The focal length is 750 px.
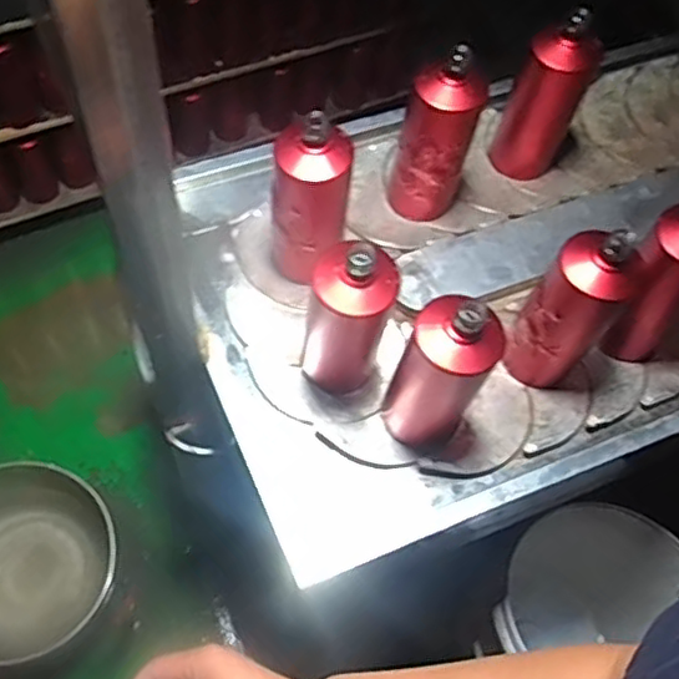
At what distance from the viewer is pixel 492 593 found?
1.39 meters

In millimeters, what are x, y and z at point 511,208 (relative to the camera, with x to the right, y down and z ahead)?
(217, -165, 994)

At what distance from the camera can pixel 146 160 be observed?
0.56 metres

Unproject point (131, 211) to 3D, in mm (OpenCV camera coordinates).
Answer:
(-168, -103, 603)

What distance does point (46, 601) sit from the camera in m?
1.24

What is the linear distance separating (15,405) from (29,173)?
48.3 cm

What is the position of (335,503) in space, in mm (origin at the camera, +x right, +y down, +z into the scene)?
(-4, 169, 762)

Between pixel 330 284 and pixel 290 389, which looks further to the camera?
pixel 290 389

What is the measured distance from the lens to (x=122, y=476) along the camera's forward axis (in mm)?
1428

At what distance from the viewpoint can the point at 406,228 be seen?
3.094 ft

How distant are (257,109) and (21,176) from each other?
1.783ft

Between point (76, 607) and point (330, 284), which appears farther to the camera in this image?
point (76, 607)

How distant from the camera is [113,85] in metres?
0.49

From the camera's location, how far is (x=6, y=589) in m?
1.21

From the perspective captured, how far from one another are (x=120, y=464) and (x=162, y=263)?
89.2 centimetres

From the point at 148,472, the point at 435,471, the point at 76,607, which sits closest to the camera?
the point at 435,471

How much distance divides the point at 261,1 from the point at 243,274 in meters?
0.89

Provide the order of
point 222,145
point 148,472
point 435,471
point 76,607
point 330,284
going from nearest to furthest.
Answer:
point 330,284, point 435,471, point 76,607, point 148,472, point 222,145

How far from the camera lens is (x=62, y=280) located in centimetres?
175.6

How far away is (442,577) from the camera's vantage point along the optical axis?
4.630 ft

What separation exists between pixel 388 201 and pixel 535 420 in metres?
0.33

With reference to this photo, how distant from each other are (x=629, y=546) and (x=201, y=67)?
47.97 inches
